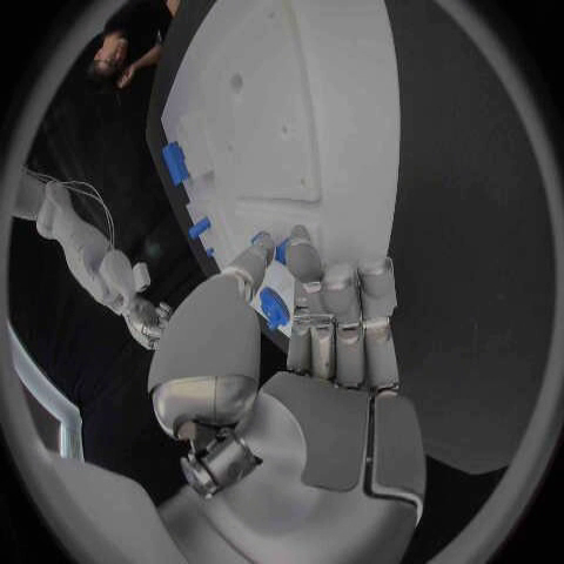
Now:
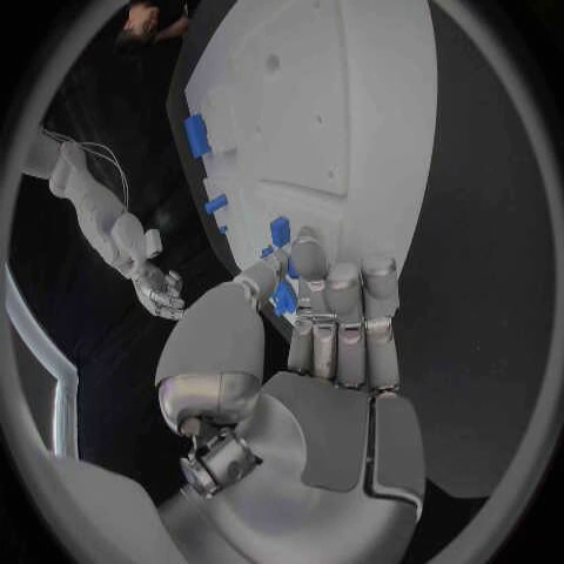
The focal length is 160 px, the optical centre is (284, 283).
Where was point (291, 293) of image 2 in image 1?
[282, 305]
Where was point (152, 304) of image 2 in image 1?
[144, 338]
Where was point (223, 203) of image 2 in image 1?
[207, 226]
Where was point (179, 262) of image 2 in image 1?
[168, 293]
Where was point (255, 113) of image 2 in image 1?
[226, 134]
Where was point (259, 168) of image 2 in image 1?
[235, 187]
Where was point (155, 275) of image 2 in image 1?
[146, 309]
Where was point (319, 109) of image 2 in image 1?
[284, 120]
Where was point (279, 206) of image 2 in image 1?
[258, 221]
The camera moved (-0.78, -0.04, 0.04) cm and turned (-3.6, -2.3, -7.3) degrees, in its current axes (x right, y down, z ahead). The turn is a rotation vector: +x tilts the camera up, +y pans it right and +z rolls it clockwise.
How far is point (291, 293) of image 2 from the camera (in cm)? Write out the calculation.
Same point in image 1: (282, 305)
Lens distortion: small
Without the rotation = (282, 305) rotated by (3.6, 2.3, 7.3) degrees = (286, 295)
Parallax in x = 286 - 291 = -5 px, too small to triangulate
Depth ~ 23.3 cm
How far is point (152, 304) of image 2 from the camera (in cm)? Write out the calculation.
Same point in image 1: (144, 338)
Lens distortion: too large to triangulate
Depth ~ 30.3 cm
